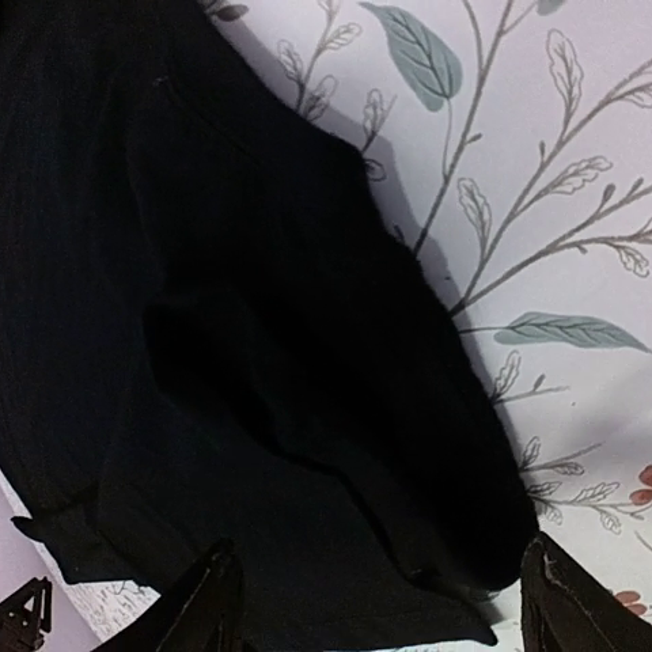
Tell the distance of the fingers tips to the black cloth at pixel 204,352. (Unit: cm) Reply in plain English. The separation between the fingertips and the black cloth at pixel 204,352 measures 8.2 centimetres.
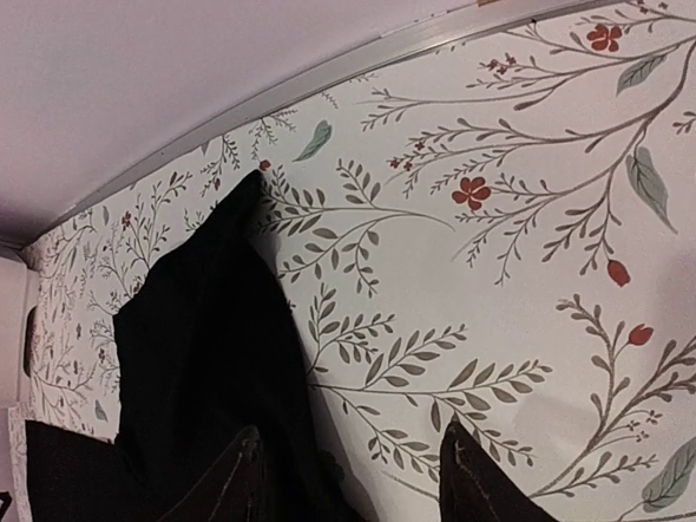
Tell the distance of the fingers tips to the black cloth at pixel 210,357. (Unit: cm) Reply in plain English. The separation between the fingertips and the black cloth at pixel 210,357 measures 14.5 centimetres.
